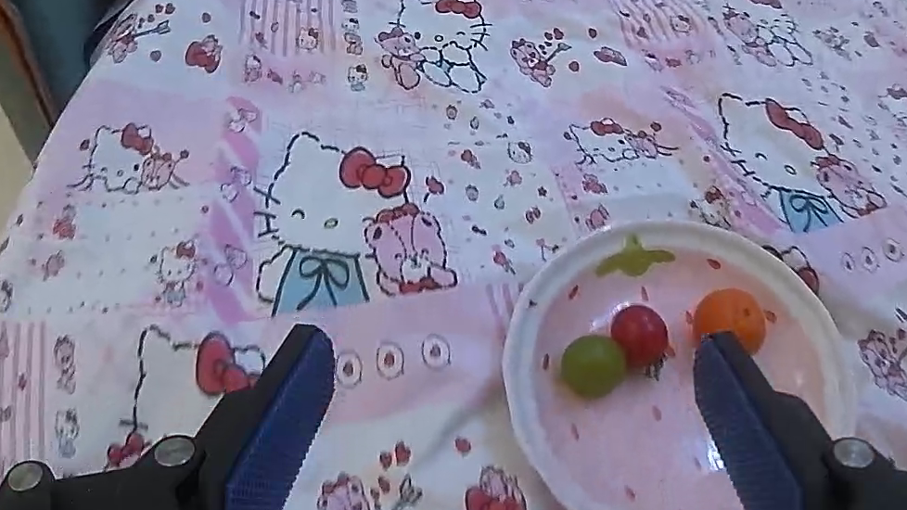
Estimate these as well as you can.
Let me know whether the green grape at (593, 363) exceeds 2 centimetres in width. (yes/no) yes
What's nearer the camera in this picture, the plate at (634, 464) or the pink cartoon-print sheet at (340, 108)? the plate
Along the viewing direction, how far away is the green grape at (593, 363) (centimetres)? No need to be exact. 27 centimetres
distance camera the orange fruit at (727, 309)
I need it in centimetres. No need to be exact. 29 centimetres
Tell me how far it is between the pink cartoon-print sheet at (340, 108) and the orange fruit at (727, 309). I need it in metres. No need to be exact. 0.28 metres
